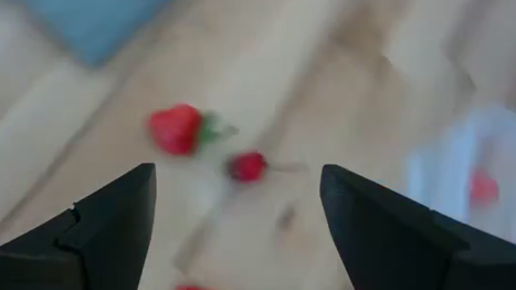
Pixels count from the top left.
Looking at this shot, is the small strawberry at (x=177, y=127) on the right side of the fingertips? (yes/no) no
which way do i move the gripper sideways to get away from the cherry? left
